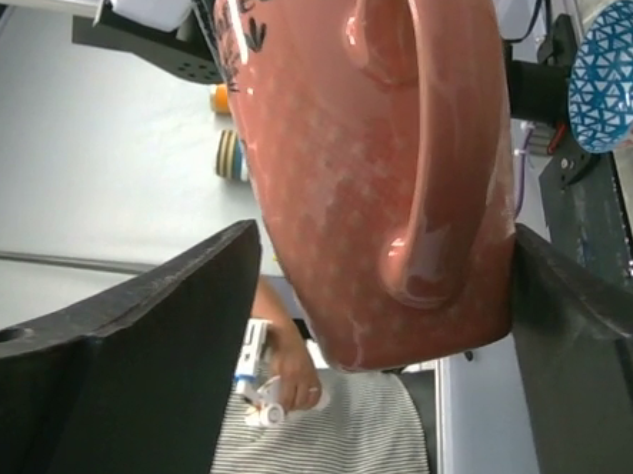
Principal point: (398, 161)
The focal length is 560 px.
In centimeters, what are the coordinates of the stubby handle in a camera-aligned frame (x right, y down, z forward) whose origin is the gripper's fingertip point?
[0.9, -4.1, -5.7]

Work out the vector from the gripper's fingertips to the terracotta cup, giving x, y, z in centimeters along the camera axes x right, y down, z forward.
[-0.2, -4.0, -4.4]

